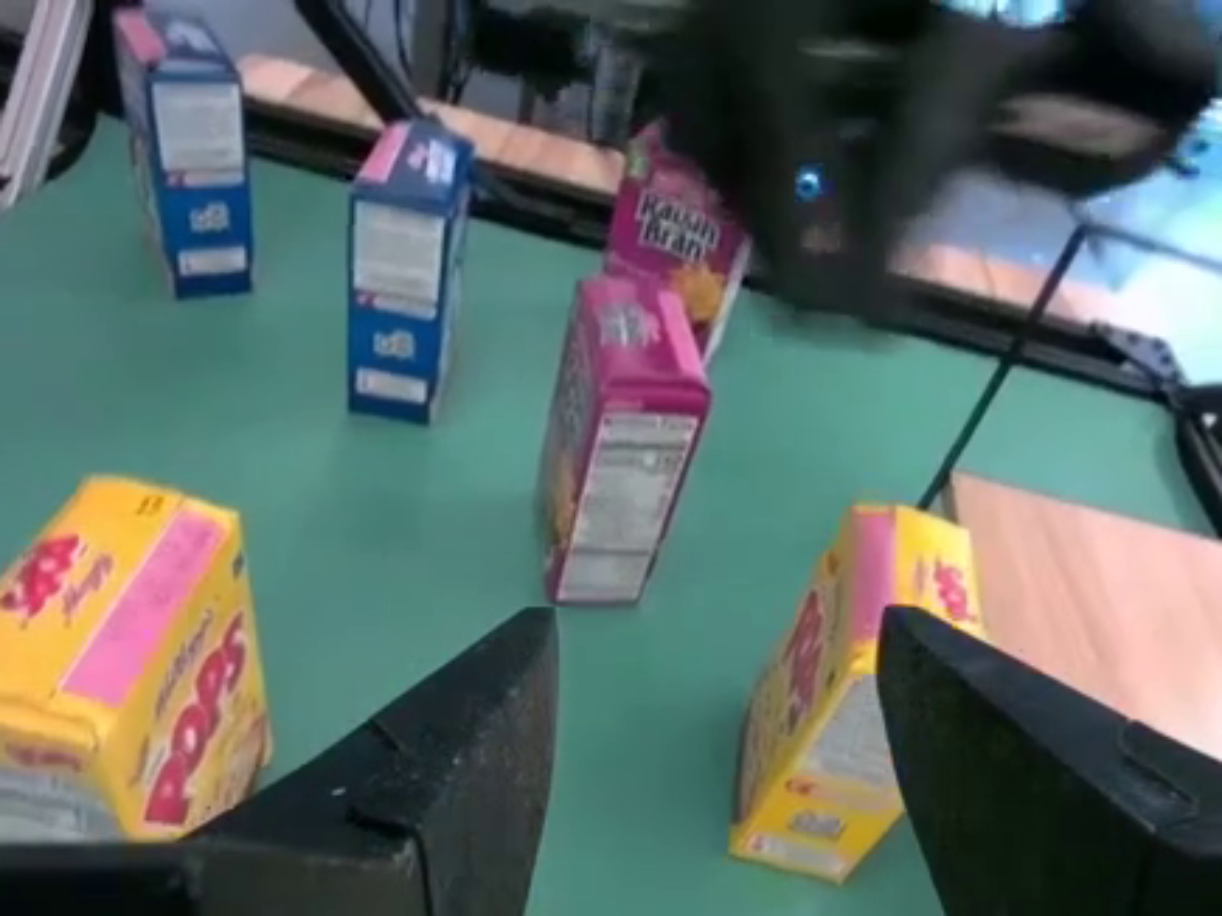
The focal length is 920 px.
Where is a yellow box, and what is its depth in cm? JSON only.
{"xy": [818, 805], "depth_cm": 29.9}
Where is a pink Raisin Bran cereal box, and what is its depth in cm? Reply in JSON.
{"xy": [633, 389], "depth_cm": 32.1}
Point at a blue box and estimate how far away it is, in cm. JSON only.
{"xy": [414, 184], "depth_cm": 38.7}
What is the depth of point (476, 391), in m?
0.490
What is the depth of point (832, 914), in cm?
32.4
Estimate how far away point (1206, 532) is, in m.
0.548
